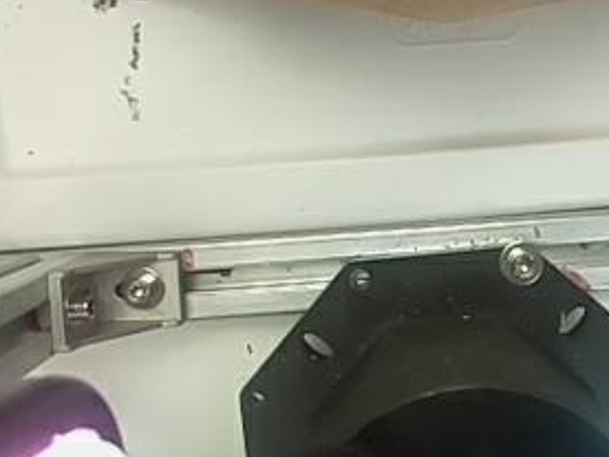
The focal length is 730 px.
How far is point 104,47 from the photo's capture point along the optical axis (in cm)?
28.8

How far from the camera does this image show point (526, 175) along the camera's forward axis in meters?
0.276

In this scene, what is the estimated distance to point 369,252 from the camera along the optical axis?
287 millimetres

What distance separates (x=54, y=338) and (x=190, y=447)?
7.0cm

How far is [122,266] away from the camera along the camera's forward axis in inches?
11.40

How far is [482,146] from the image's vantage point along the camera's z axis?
277 mm

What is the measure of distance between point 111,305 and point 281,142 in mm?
91

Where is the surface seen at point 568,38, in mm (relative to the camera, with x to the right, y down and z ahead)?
(101, -73, 269)

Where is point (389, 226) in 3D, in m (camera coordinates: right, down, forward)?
(0.033, -0.001, 0.285)

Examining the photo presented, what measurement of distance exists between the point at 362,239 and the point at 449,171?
4.3cm

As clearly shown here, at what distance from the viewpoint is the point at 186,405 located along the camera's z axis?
0.991 ft

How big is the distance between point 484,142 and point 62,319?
172mm

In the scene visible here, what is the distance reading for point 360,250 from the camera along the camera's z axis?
0.942 ft

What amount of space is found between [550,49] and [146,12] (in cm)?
15.8

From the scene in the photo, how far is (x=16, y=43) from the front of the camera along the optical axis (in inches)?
11.49

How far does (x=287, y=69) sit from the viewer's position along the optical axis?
0.282 meters

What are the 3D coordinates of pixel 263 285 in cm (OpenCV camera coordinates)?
(-1.6, 2.3, 29.2)

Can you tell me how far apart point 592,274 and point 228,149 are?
15.1 cm
